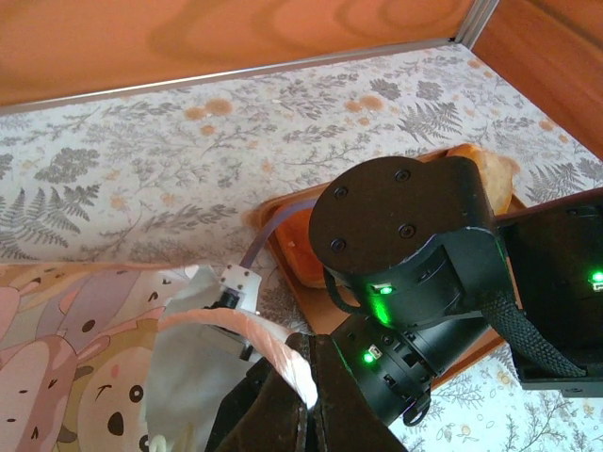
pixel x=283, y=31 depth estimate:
63.9 cm
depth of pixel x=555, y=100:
74.5 cm
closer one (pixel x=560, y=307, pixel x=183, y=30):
pixel x=560, y=307
